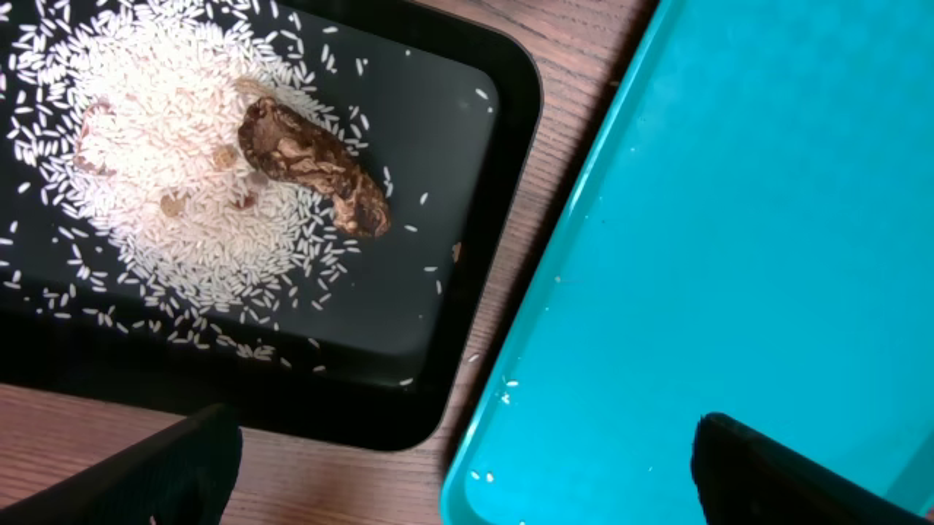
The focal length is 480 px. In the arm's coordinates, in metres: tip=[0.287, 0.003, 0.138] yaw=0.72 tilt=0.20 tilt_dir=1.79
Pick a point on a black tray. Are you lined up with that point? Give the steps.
Black tray: at (390, 343)
Where the gripper would land: (438, 252)
Error right in the image ~ -0.025 m
Error up in the image ~ -0.048 m
Image right, in the arm's axes = (cos(yaw), sin(yaw)) = (cos(0.72), sin(0.72)) = (0.752, 0.659)
Image up, in the arm's axes = (-sin(yaw), cos(yaw)) = (-0.659, 0.752)
Move = error right * image right + error up * image up = -0.025 * (0.752, 0.659) + (-0.048) * (-0.659, 0.752) = (0.013, -0.053) m
Goal = tip + move = (0.287, 0.003) + (0.013, -0.053) = (0.300, -0.050) m
Distance to move = sqrt(0.013**2 + (-0.053)**2) = 0.055 m
Lined up (within 0.02 m)? 0.055 >= 0.02, so no
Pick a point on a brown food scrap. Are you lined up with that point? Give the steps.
Brown food scrap: at (289, 148)
Where the gripper would land: (438, 252)
Error right in the image ~ -0.060 m
Error up in the image ~ 0.050 m
Image right, in the arm's axes = (cos(yaw), sin(yaw)) = (cos(0.72), sin(0.72)) = (0.752, 0.659)
Image up, in the arm's axes = (-sin(yaw), cos(yaw)) = (-0.659, 0.752)
Move = error right * image right + error up * image up = -0.060 * (0.752, 0.659) + 0.050 * (-0.659, 0.752) = (-0.078, -0.002) m
Goal = tip + move = (0.287, 0.003) + (-0.078, -0.002) = (0.209, 0.001) m
Distance to move = sqrt((-0.078)**2 + (-0.002)**2) = 0.078 m
Lined up (within 0.02 m)? 0.078 >= 0.02, so no
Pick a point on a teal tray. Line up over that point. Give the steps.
Teal tray: at (731, 296)
Where the gripper would land: (438, 252)
Error right in the image ~ 0.157 m
Error up in the image ~ -0.027 m
Image right, in the arm's axes = (cos(yaw), sin(yaw)) = (cos(0.72), sin(0.72)) = (0.752, 0.659)
Image up, in the arm's axes = (-sin(yaw), cos(yaw)) = (-0.659, 0.752)
Move = error right * image right + error up * image up = 0.157 * (0.752, 0.659) + (-0.027) * (-0.659, 0.752) = (0.136, 0.083) m
Goal = tip + move = (0.287, 0.003) + (0.136, 0.083) = (0.423, 0.086) m
Distance to move = sqrt(0.136**2 + 0.083**2) = 0.159 m
Lined up already (within 0.02 m)? 0.159 >= 0.02, so no
